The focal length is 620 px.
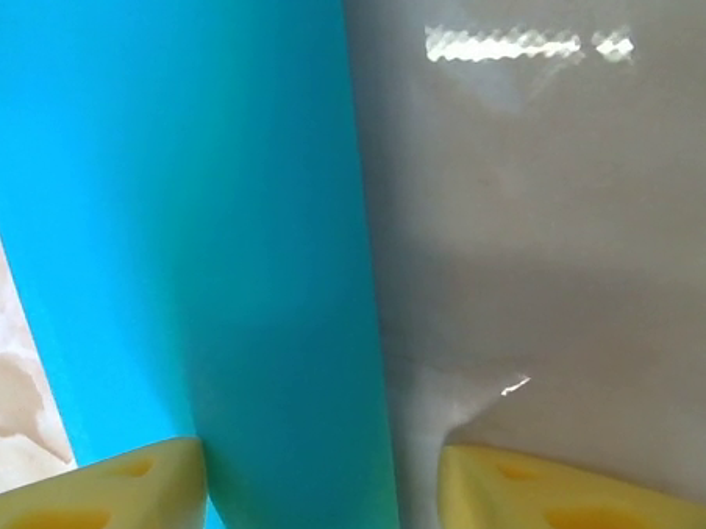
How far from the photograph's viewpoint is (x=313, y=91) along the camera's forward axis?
0.244 ft

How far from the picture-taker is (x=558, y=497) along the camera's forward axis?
2.89 inches

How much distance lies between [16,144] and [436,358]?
8.1 centimetres

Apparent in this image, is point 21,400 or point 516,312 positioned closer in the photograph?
point 516,312

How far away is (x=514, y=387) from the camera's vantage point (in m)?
0.08

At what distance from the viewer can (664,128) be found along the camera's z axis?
0.06 metres

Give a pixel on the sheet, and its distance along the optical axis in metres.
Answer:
(153, 167), 0.086 metres

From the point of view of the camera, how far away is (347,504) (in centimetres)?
9.5

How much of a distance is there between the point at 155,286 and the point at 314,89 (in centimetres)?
4.2

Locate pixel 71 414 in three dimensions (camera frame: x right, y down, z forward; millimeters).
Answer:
(-60, 32, 129)

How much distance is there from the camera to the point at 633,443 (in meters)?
0.08

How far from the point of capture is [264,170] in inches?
3.05

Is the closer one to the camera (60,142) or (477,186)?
(477,186)

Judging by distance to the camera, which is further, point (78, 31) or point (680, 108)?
point (78, 31)

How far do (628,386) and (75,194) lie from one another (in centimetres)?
8.7

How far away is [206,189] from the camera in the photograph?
0.269 feet

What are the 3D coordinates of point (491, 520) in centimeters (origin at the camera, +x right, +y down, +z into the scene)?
(1.6, 3.0, 7.4)

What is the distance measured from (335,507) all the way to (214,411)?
2.4 centimetres
